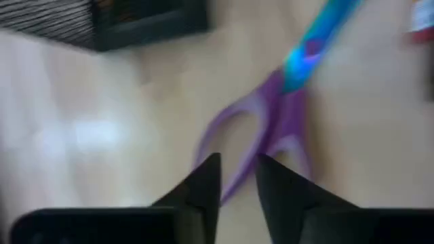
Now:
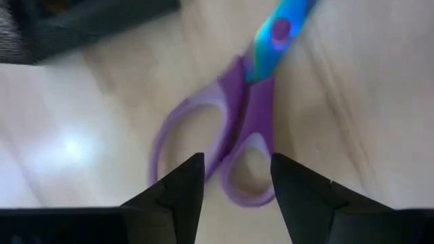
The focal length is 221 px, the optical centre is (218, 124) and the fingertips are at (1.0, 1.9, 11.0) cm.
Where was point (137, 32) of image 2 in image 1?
[175, 42]
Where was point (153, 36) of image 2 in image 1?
[188, 47]
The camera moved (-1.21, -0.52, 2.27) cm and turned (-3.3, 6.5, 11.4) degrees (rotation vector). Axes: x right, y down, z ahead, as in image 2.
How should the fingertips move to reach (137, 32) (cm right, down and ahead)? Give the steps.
Match in image 1: (175, 42)
Lens distortion: small
Without the rotation = (175, 42) rotated by (3.3, -6.5, -11.4) degrees = (129, 38)
Shift in x = 129 - 137 = -8 px, too small to triangulate
Depth by eye: about 13.2 cm
Right of the camera = (x - centre x) * depth / focal length = (137 - 218) * 13.2 / 221 = -4.8 cm
Down from the camera = (y - centre y) * depth / focal length = (32 - 124) * 13.2 / 221 = -5.5 cm
From the fingertips = (right, down, depth) - fingertips = (-4.8, -5.5, 13.2) - (1.0, 1.9, 11.0) = (-5.8, -7.4, 2.2) cm
Between the fingers? no
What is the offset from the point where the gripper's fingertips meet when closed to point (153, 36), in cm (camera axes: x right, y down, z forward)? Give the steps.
Match in image 1: (188, 47)
Lens distortion: small
Without the rotation = (188, 47) rotated by (3.3, -6.5, -11.4) degrees = (144, 41)
Shift in x = 144 - 153 = -9 px, too small to triangulate
Depth by eye: about 13.1 cm
Right of the camera = (x - centre x) * depth / focal length = (153 - 218) * 13.1 / 221 = -3.9 cm
Down from the camera = (y - centre y) * depth / focal length = (36 - 124) * 13.1 / 221 = -5.2 cm
From the fingertips = (right, down, depth) - fingertips = (-3.9, -5.2, 13.1) - (1.0, 1.9, 11.0) = (-4.9, -7.1, 2.1) cm
Between the fingers? no
